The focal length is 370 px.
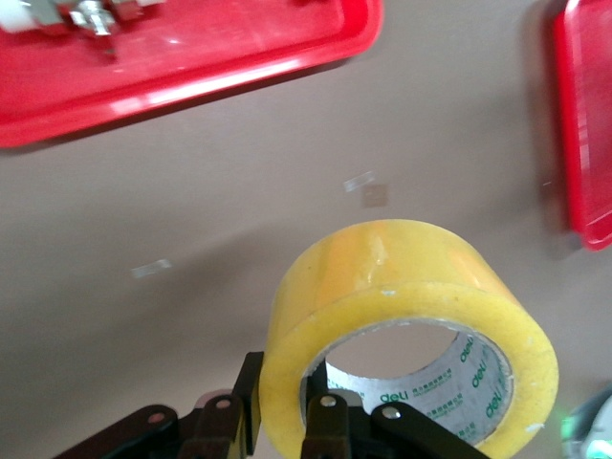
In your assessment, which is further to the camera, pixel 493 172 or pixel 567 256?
pixel 567 256

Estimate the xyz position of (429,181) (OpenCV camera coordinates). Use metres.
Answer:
(0.135, -0.059, 0.413)

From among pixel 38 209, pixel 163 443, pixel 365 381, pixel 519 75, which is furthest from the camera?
pixel 519 75

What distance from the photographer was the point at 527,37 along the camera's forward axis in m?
0.43

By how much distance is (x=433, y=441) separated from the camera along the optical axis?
3.78 inches

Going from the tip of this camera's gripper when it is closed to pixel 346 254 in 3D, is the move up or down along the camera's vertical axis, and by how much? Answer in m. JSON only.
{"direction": "up", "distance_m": 0.055}

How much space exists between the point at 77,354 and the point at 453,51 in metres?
0.47

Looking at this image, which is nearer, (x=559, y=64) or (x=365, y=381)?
(x=365, y=381)

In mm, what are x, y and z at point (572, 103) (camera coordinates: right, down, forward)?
(318, -157, 444)

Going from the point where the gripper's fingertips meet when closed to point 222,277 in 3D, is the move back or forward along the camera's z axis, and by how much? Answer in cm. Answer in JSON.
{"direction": "forward", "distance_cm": 18.0}

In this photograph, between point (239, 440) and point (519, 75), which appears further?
point (519, 75)

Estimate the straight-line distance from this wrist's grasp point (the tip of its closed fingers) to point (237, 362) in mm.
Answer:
221

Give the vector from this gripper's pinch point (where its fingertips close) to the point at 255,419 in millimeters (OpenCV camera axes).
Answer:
(-9, 6, -29)

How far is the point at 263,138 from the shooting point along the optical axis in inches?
13.14

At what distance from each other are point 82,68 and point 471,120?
38.2 centimetres

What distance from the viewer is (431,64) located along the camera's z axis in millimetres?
385

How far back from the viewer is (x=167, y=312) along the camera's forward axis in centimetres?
33.1

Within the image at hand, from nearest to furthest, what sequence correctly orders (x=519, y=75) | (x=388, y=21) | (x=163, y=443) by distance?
(x=163, y=443) → (x=388, y=21) → (x=519, y=75)

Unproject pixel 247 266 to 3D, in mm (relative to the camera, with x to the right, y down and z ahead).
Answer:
(-58, 31, 351)

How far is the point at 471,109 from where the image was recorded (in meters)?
0.42

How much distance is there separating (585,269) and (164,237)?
1.949 feet

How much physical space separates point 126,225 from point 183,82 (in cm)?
12.4

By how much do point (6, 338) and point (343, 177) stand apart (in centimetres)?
31.6

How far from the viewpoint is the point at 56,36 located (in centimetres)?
26.1

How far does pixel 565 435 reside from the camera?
24.56 inches

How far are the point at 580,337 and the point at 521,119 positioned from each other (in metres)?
0.38

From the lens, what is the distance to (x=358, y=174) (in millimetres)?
377
